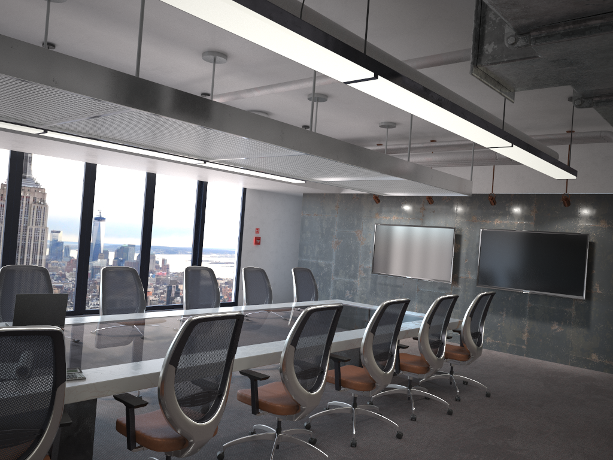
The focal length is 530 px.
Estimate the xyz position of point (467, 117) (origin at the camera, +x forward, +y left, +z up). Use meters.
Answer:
(3.61, -1.10, 0.77)

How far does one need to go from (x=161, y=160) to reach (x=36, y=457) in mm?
5729

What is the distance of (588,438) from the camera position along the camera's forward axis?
4720 millimetres

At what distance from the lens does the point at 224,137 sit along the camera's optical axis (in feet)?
13.2

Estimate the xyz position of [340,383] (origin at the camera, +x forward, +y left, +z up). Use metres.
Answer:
(4.36, -0.28, -1.26)

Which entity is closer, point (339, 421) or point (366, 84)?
point (366, 84)

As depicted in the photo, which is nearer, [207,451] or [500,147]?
[207,451]

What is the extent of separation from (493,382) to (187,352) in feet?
15.7

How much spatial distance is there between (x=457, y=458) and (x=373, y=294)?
608cm

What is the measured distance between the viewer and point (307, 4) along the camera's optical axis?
3995 mm

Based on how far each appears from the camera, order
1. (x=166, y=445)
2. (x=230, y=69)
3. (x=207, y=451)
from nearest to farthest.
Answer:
(x=166, y=445) < (x=207, y=451) < (x=230, y=69)

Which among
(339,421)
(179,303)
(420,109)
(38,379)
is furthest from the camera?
(179,303)

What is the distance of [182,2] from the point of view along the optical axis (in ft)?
6.57

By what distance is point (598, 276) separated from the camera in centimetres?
765

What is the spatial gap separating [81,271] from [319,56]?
7443mm

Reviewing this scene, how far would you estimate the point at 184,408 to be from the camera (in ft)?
9.63

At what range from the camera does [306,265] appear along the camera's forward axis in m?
11.2

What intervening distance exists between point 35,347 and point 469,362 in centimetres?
471

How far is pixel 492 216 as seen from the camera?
871cm

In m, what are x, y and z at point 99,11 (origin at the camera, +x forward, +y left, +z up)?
(4.41, 1.72, 1.82)

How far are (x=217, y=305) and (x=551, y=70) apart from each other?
14.7 ft

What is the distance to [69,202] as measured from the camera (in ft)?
28.0

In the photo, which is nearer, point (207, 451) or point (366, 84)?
point (366, 84)
